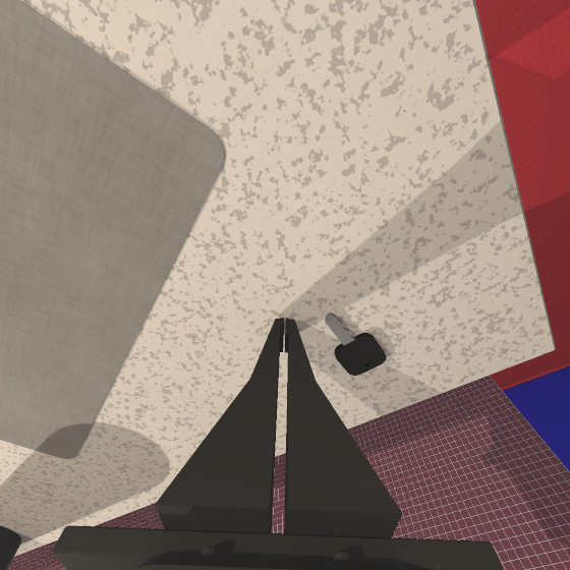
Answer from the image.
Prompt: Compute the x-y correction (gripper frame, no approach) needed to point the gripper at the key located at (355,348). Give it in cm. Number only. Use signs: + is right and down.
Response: [+4.4, +1.5]

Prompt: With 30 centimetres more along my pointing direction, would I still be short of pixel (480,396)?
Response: no

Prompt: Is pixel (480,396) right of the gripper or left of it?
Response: right

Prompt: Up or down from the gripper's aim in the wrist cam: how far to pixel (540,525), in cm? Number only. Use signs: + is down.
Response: +27.0

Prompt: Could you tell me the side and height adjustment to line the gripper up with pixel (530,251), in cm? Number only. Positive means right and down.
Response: [+13.0, -4.8]

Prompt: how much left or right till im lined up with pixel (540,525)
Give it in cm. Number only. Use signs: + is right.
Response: +27.5

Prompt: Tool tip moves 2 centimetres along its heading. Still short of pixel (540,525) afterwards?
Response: no

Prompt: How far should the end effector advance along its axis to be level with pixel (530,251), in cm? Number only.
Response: 0.5

